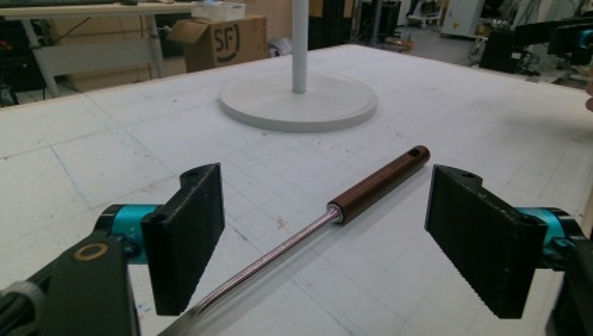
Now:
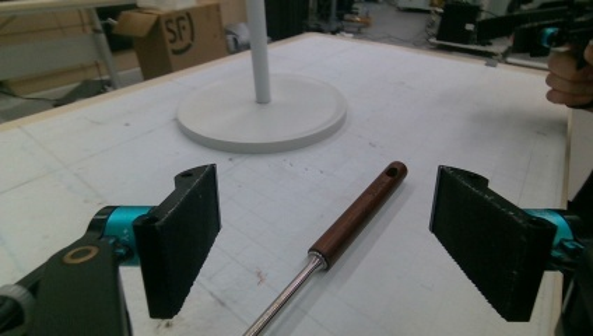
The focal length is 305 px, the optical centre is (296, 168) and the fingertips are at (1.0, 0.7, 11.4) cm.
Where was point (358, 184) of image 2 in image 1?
[380, 163]
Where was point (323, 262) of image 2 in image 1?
[340, 215]
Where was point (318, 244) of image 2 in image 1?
[337, 199]
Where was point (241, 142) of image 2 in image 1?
[275, 119]
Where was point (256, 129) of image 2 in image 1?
[290, 112]
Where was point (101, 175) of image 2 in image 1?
[150, 136]
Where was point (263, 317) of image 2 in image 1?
[279, 247]
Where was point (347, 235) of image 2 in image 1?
[365, 196]
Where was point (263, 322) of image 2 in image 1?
[279, 252]
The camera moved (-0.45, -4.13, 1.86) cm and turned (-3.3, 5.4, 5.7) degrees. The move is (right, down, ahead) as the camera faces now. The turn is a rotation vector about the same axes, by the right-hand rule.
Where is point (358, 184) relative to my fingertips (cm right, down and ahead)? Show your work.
Same point in image 1: (380, 163)
Lens distortion: small
With the camera's turn undone = (380, 163) rotated by (3.3, -5.4, -5.7) degrees = (348, 139)
Shift in y = 139 - 184 = -45 px
Pixels from centre = 139 - 168 = -29 px
Depth = (focal length * move down - pixels from centre * move ahead) / shift = (305 * (-4.13) - (-29) * 1.86) / (-45) = (-1259.65 - (-53.94)) / (-45) = -1205.71 / (-45) = 26.8 cm
Right of the camera = (x - centre x) * depth / focal length = (358 - 296) * 26.8 / 305 = 5.4 cm
Down from the camera = (y - centre y) * depth / focal length = (184 - 168) * 26.8 / 305 = 1.4 cm
Offset = (right, down, depth) - fingertips = (5.4, 1.4, 26.8) - (1.0, 0.7, 11.4) = (4.4, 0.7, 15.4) cm
Would closing now pinch that exact spot? no
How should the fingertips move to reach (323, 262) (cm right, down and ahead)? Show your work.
Same point in image 1: (340, 215)
Lens distortion: small
With the camera's turn undone = (340, 215) rotated by (3.3, -5.4, -5.7) degrees = (314, 194)
Shift in y = 194 - 262 = -68 px
Pixels from centre = 194 - 168 = 26 px
Depth = (focal length * move down - pixels from centre * move ahead) / shift = (305 * (-4.13) - 26 * 1.86) / (-68) = (-1259.65 - 48.36) / (-68) = -1308.01 / (-68) = 19.2 cm
Right of the camera = (x - centre x) * depth / focal length = (323 - 296) * 19.2 / 305 = 1.7 cm
Down from the camera = (y - centre y) * depth / focal length = (262 - 168) * 19.2 / 305 = 5.9 cm
Offset = (right, down, depth) - fingertips = (1.7, 5.9, 19.2) - (1.0, 0.7, 11.4) = (0.7, 5.2, 7.8) cm
Would closing now pinch that exact spot? no
